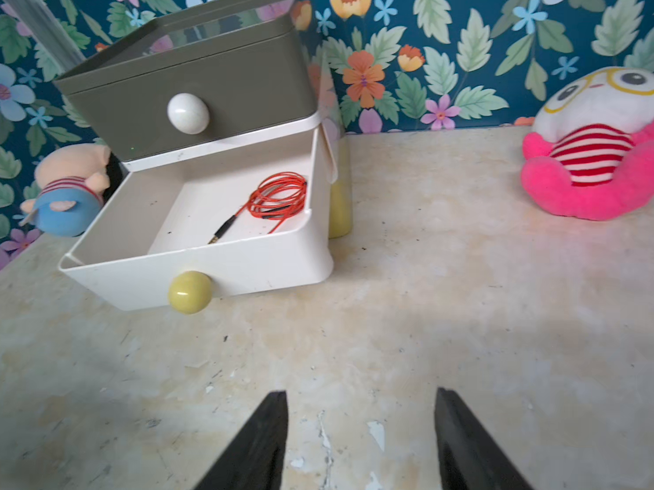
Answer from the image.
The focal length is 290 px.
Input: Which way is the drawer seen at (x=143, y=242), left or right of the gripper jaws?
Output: left
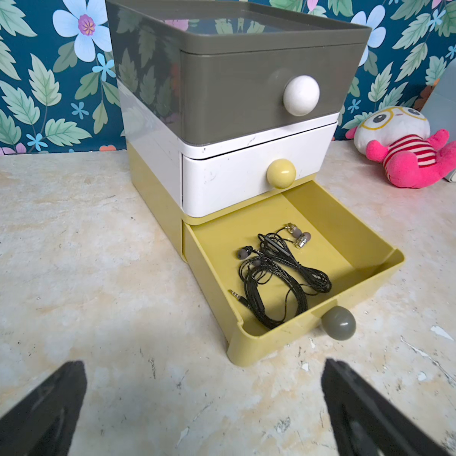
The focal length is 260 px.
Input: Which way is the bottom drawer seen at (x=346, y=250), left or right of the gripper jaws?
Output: right
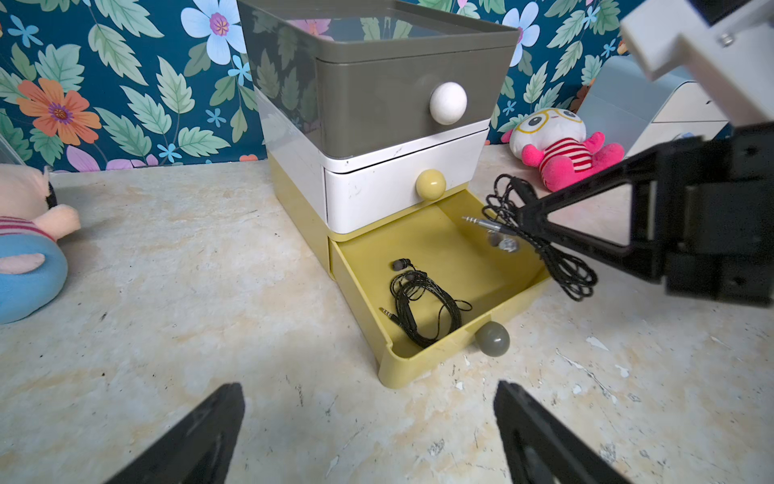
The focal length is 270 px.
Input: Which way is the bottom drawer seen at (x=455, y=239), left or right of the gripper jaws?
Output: right
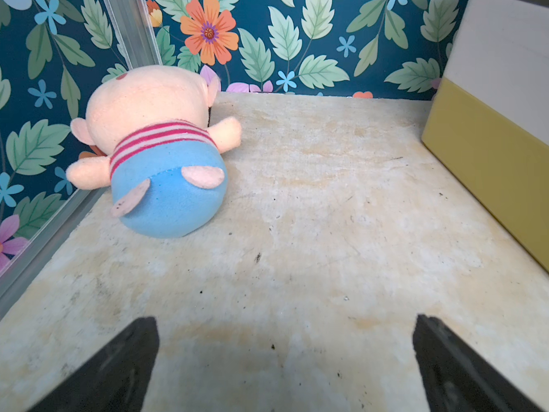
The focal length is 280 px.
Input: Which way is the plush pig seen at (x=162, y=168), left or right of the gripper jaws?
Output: left
